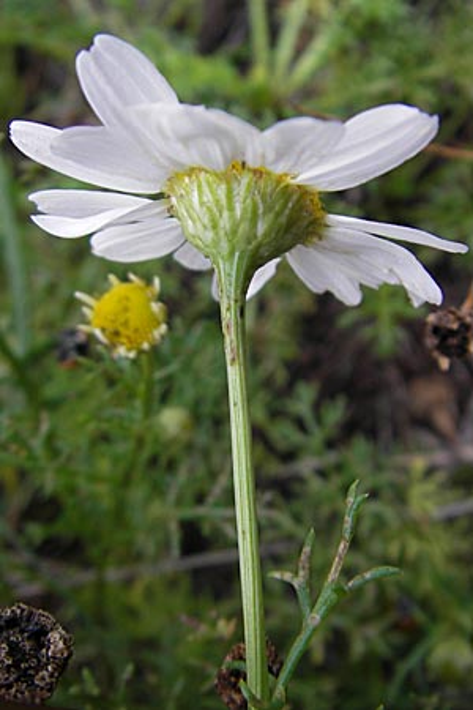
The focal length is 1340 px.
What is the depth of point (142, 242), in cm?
9.9
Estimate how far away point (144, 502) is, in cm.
13.5
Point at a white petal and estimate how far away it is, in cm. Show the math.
Pixel: (361, 267)
Endpoints: (289, 254), (434, 281)
Size in pixels = sqrt((434 - 289)**2 + (281 - 254)**2) = 147 px
True size ~ 1.1 cm
Distance = focal length * true size / size in pixels = 1340 * 1.1 / 147 = 10.0 cm
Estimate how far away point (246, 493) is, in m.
0.09
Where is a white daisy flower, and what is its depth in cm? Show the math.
Pixel: (226, 183)
Endpoints: (11, 133), (465, 246)
Size in pixels = sqrt((465 - 11)**2 + (246 - 133)**2) = 468 px
True size ~ 3.1 cm
Distance = focal length * true size / size in pixels = 1340 * 3.1 / 468 = 8.9 cm
